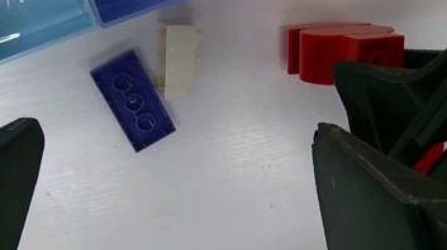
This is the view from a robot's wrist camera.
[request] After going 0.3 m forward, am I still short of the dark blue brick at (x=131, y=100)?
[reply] no
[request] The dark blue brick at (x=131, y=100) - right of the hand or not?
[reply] no
